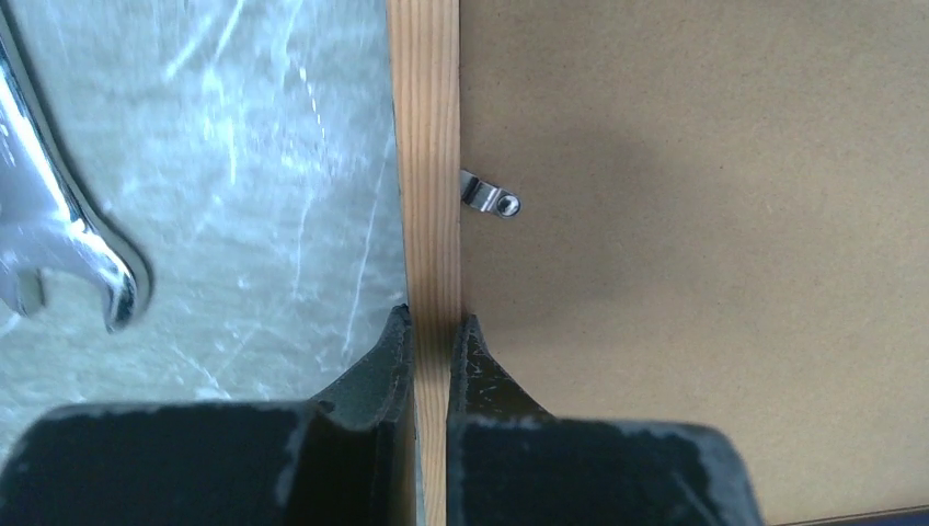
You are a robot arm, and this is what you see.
left or right of the gripper, the small metal clip at (492, 199)?
Answer:
right
Looking at the image, how far left or right of the fingertips is the silver wrench, in centimeters?
Answer:
12.8 cm left, more or less.
Please estimate how far the silver wrench lies ahead of the gripper tips along its pointing axis. (in centimeters)
Answer:
The silver wrench is 2.2 cm ahead.
What is the forward (approach-axis) distance from the jaw tips to the small metal clip at (492, 199), in centimeters?
Answer:
That'd be 3.3 cm.
